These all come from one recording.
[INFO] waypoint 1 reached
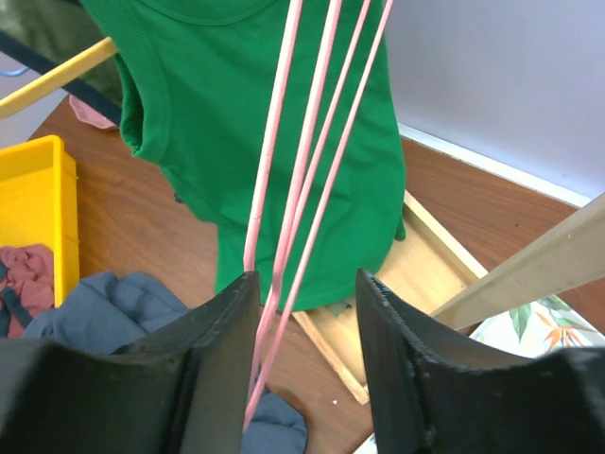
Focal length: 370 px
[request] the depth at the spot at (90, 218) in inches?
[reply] 24.9 inches from the camera.
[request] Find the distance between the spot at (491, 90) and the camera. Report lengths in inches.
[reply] Somewhere near 19.9 inches.
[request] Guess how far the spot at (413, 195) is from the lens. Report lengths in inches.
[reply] Somewhere near 23.3 inches.
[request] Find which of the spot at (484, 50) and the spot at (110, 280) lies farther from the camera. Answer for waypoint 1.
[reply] Farther: the spot at (110, 280)
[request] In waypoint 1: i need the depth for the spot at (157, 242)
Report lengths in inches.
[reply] Estimated at 23.8 inches.
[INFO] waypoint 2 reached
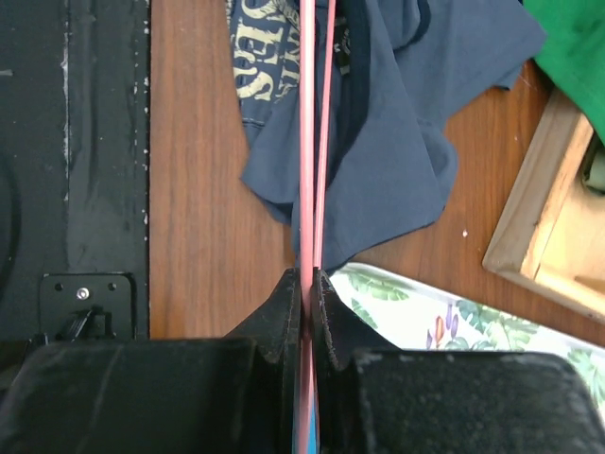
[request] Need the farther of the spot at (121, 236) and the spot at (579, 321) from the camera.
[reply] The spot at (579, 321) sits farther back.
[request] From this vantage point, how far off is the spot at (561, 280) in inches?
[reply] About 12.1 inches from the camera.
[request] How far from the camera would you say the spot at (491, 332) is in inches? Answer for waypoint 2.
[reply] Maybe 13.8 inches.
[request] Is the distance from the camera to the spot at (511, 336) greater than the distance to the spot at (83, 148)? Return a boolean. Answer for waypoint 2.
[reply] True
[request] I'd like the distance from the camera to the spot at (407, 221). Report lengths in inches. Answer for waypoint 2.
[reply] The camera is 11.3 inches from the spot at (407, 221).
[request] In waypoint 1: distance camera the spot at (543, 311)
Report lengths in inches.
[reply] About 20.1 inches.
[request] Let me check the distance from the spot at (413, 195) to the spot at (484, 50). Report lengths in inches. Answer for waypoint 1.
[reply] Roughly 8.7 inches in a straight line.
